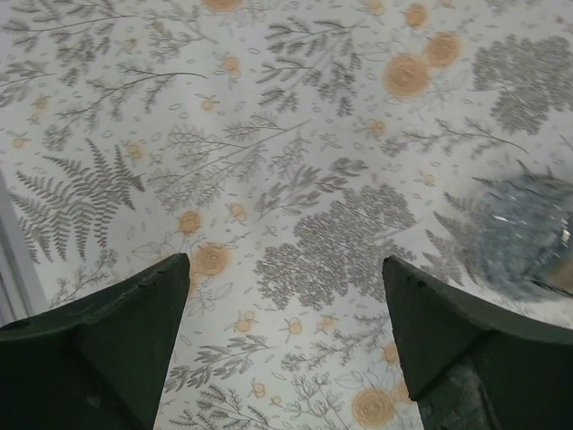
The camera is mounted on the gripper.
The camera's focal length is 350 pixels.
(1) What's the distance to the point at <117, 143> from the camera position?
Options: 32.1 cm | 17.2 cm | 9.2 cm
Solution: 32.1 cm
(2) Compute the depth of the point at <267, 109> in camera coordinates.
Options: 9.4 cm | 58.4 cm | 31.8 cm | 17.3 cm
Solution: 31.8 cm
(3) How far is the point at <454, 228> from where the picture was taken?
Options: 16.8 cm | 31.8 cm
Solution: 31.8 cm
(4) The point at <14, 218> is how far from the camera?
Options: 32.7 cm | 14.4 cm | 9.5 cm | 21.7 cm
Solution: 32.7 cm
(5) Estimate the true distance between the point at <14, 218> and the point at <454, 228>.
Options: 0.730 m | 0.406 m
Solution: 0.406 m
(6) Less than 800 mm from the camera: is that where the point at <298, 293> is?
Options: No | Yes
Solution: Yes
